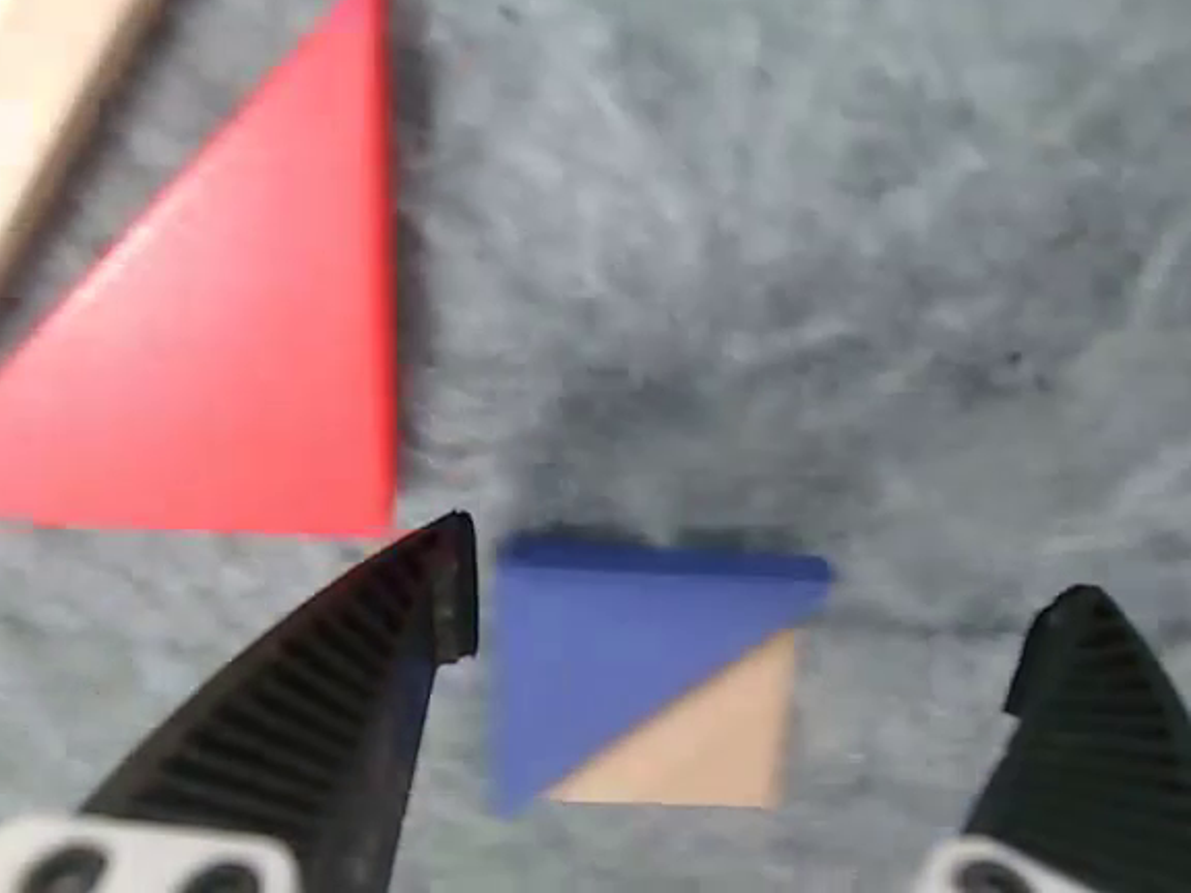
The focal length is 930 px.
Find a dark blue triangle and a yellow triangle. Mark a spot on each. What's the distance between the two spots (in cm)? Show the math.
Dark blue triangle: at (608, 629), depth: about 13.5 cm
Yellow triangle: at (706, 753), depth: about 14.6 cm
Difference in the image plane: about 2.7 cm
Depth difference = 14.6 - 13.5 = 1.1 cm
Straight-line distance = sqrt(difference in the image plane^2 + depth difference^2) = sqrt(2.7^2 + 1.1^2) = 2.9 cm
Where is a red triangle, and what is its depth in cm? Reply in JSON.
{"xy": [205, 387], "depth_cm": 11.8}
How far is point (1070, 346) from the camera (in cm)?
12.3
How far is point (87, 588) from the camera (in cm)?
14.2
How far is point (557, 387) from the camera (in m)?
0.127
